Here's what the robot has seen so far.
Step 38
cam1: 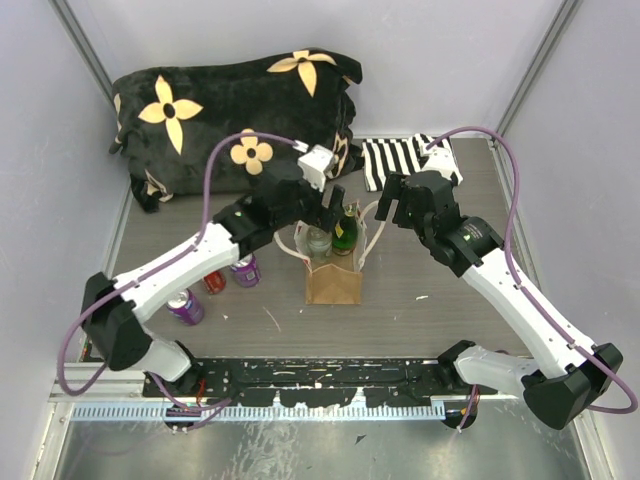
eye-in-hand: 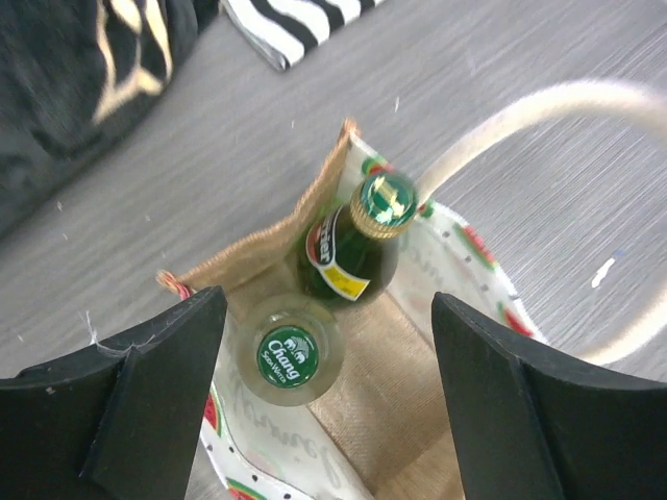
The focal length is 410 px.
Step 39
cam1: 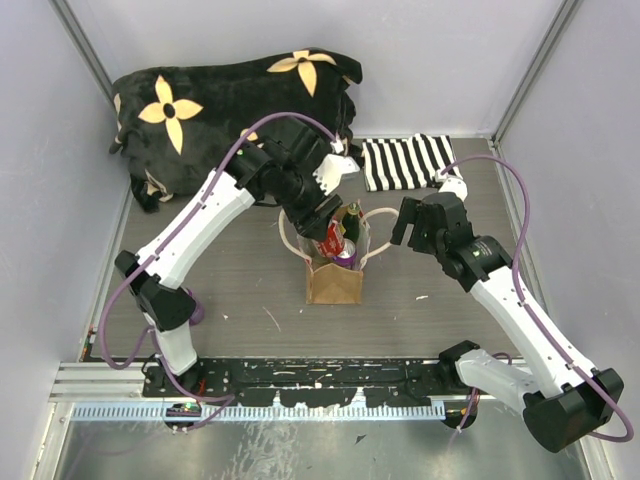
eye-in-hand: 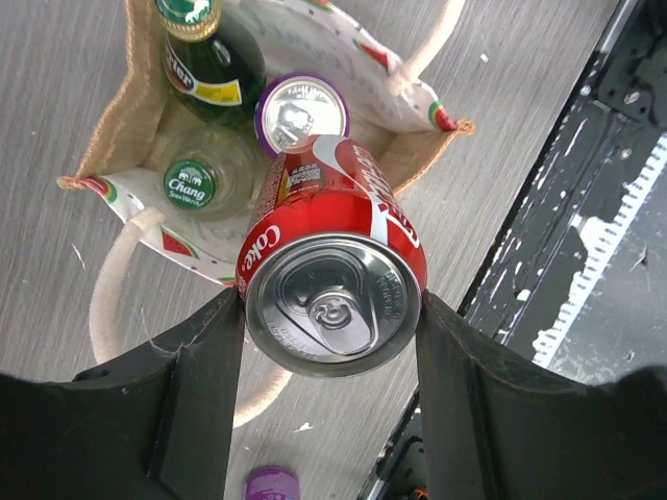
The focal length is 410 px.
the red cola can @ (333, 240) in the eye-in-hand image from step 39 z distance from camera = 12 centimetres
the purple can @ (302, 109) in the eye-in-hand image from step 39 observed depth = 26 centimetres
